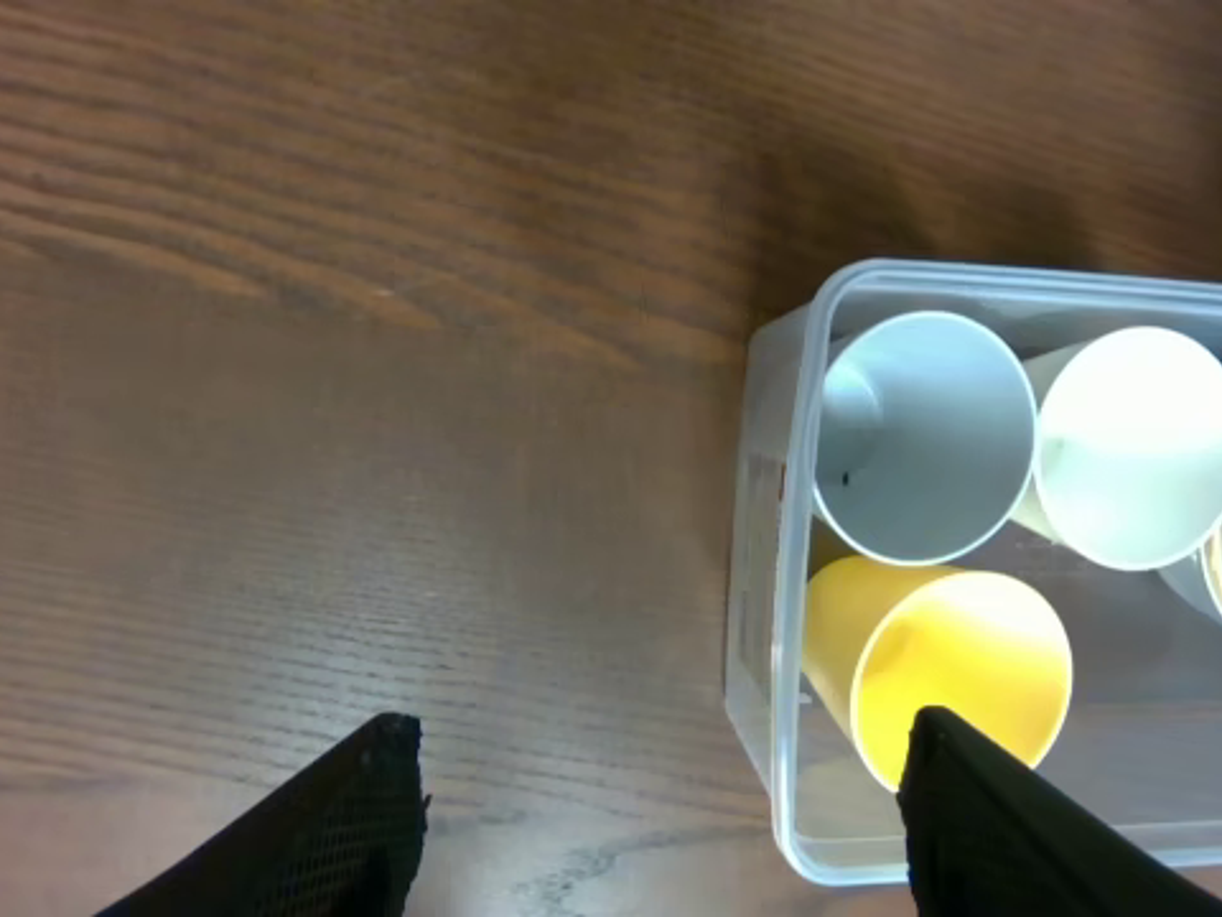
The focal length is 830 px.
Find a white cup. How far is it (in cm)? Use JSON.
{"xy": [925, 449], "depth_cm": 30.1}
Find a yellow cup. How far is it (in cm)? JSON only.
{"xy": [925, 635], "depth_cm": 31.3}
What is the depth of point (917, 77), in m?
0.33
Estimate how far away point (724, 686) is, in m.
0.33
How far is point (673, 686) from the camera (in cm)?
33.6
